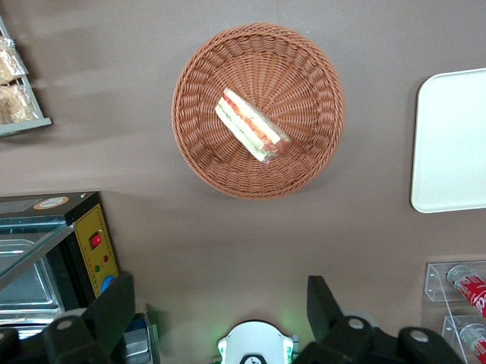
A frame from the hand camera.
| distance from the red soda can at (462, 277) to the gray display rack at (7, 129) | 926 mm. |
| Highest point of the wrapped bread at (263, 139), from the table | 129 mm. |
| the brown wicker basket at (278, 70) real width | 290 mm. |
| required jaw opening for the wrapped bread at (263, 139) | 57 mm. |
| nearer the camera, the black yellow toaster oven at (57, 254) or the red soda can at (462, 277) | The black yellow toaster oven. |
